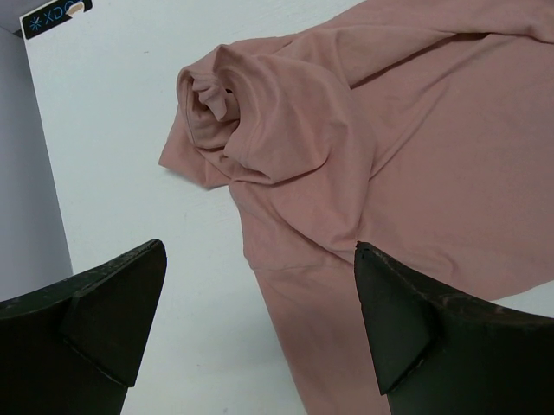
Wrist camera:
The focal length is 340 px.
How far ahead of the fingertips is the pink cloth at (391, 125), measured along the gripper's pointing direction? 20.9 cm
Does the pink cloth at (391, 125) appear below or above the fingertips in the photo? Above
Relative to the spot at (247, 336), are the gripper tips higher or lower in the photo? Higher
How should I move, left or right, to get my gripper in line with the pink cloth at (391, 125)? Right
